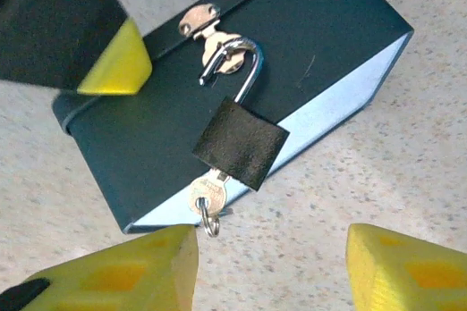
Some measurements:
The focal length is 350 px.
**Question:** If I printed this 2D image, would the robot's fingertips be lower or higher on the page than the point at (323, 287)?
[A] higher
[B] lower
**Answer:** A

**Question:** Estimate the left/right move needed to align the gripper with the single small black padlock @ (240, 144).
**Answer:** left by 1.3 cm

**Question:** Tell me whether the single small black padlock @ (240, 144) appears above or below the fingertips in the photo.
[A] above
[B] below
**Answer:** A

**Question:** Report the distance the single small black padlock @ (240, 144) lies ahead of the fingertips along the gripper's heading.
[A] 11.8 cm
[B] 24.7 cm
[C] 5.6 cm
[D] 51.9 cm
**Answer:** C

